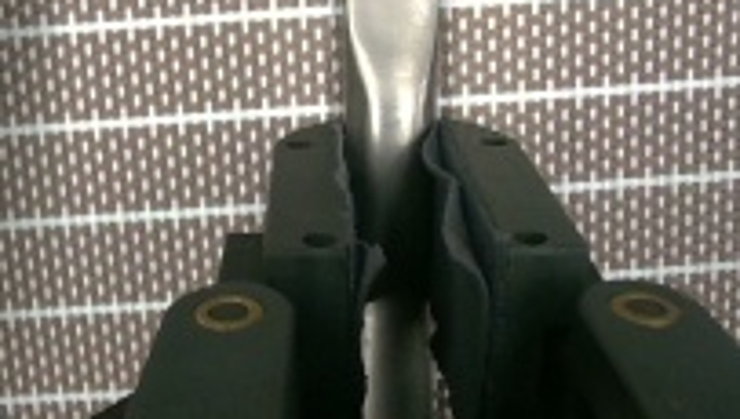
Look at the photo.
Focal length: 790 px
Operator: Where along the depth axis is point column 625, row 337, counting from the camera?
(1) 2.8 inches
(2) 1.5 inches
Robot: 1
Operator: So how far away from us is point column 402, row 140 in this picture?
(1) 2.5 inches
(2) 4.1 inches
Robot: 2
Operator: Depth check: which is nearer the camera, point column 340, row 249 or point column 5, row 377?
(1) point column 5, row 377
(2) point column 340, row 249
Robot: 2
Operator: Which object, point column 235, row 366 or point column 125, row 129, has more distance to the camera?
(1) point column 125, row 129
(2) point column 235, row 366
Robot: 1
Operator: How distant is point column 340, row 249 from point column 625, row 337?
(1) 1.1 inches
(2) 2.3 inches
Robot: 1
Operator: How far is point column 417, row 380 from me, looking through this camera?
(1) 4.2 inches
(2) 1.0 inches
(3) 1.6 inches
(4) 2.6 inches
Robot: 1
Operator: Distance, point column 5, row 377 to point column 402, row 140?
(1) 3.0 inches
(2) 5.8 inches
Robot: 1
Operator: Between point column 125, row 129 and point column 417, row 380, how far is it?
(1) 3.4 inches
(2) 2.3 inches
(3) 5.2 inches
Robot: 2
